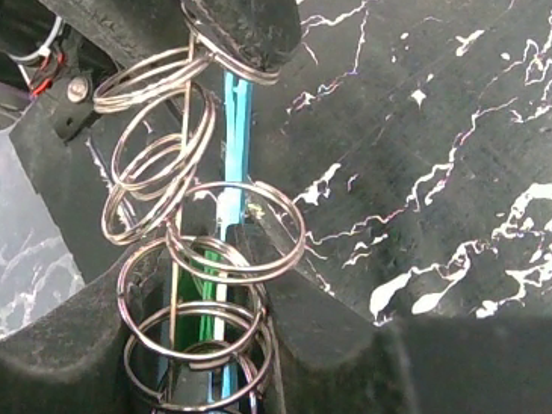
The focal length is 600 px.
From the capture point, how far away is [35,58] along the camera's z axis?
41.5 centimetres

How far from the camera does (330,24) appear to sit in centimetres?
32.8

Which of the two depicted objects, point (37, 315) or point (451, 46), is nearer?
point (451, 46)

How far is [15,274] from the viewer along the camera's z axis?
0.420 metres

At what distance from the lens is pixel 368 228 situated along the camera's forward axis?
304mm

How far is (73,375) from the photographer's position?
43 millimetres

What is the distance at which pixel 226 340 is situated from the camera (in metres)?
0.095

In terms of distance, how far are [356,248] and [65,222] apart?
0.209 m

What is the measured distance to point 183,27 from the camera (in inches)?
4.56

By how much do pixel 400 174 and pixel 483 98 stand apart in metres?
0.052

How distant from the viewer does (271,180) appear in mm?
332

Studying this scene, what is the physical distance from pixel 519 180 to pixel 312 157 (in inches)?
3.99

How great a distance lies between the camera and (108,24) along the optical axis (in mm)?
106

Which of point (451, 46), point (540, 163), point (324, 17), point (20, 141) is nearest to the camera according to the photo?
point (540, 163)

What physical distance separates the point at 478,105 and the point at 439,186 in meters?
0.042

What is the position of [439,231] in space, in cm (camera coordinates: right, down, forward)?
(7.5, 1.1, 28.8)

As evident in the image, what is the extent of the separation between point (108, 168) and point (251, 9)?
31.2cm

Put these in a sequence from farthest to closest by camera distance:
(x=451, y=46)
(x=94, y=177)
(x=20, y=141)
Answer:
(x=20, y=141), (x=94, y=177), (x=451, y=46)

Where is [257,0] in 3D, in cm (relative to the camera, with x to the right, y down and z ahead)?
(-0.3, -3.5, 9.9)

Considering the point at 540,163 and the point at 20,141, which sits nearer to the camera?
the point at 540,163

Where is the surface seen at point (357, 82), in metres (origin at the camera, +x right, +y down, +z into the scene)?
(0.043, -0.066, 0.316)

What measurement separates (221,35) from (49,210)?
34.9cm

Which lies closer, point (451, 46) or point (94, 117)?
point (451, 46)
